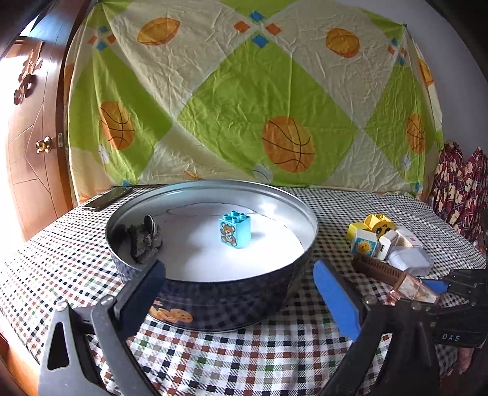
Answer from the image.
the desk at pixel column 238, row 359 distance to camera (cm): 11.4
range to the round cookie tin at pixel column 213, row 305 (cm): 12.0
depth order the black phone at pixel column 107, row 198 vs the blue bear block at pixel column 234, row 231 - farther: black phone
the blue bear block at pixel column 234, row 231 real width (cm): 4.3
